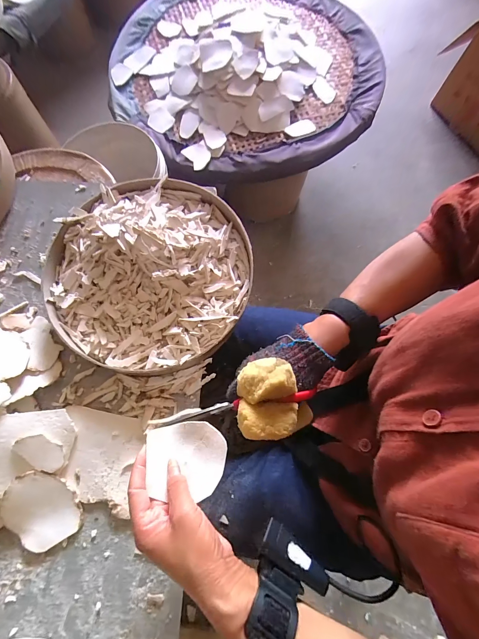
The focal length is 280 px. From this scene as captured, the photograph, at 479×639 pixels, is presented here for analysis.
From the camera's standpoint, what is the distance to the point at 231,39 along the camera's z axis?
2.563 ft

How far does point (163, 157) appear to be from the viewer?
2.507ft

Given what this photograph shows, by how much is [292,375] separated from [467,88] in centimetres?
140.0

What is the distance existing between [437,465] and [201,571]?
0.652 feet

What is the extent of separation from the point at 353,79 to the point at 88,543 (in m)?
1.191

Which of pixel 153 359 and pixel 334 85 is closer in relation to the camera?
pixel 153 359

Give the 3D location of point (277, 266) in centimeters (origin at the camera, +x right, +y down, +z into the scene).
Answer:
(13.5, -18.9, 102.7)

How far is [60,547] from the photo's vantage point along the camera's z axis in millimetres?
331

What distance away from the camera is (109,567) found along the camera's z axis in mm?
327

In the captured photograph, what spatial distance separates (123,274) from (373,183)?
1.130 m

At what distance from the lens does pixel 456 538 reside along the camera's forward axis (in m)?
0.166

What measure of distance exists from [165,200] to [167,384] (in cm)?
29.8

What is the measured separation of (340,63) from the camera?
0.863m

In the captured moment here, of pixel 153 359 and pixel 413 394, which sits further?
pixel 153 359

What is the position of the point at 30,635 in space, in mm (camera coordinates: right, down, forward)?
(-244, 367, 301)

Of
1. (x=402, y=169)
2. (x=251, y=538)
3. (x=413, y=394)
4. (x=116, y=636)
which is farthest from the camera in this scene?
(x=402, y=169)

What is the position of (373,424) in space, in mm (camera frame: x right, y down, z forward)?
(144, 114, 306)

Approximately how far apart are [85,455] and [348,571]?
15.36 inches

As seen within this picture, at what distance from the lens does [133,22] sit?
36.66 inches

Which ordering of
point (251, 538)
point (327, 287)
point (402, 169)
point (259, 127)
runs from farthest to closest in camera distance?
point (402, 169), point (327, 287), point (259, 127), point (251, 538)

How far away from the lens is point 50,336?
41.0 centimetres

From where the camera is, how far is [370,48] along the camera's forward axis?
85.5 cm

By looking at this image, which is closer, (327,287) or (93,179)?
(93,179)
